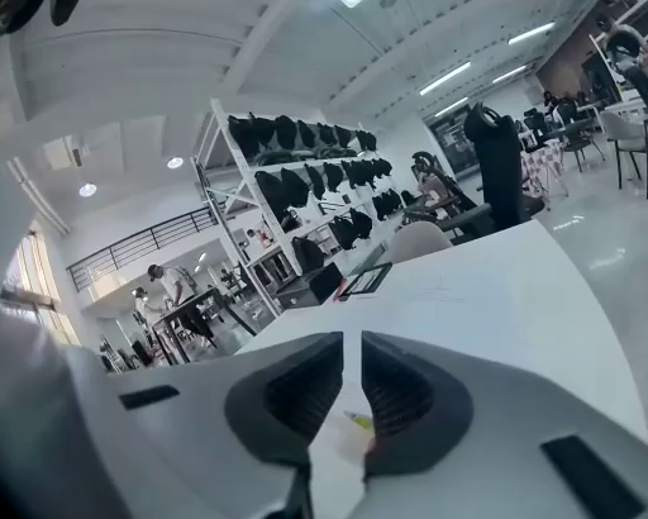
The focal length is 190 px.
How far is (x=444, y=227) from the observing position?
25.04 inches

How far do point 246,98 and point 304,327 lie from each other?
238.4cm

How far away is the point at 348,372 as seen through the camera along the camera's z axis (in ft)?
0.830

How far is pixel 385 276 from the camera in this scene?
483 millimetres

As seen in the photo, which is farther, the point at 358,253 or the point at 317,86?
the point at 317,86

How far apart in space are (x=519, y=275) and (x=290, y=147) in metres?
1.416

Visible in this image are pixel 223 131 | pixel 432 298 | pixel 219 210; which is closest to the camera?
pixel 432 298

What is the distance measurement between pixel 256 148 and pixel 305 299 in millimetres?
943

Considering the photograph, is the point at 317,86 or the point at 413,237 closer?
the point at 413,237

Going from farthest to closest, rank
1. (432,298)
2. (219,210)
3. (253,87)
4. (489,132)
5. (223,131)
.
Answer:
(253,87) > (219,210) > (223,131) > (489,132) > (432,298)

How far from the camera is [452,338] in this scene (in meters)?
0.196

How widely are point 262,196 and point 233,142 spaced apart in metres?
0.371

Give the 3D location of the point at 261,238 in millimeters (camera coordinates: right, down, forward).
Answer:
(-413, -132, 1240)

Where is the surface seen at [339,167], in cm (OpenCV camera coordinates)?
(11.1, -71.7, 138.6)

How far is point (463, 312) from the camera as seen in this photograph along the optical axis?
21.8 centimetres

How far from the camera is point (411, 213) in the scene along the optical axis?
6.295ft

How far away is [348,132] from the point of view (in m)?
1.635

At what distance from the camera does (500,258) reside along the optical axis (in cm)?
24.5

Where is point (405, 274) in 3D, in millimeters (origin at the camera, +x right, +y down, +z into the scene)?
(194, 38, 431)

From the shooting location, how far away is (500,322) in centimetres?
16.3

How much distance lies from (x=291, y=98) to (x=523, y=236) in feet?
9.951

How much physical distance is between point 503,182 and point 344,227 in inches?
36.95

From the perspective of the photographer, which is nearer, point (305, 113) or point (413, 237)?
point (413, 237)
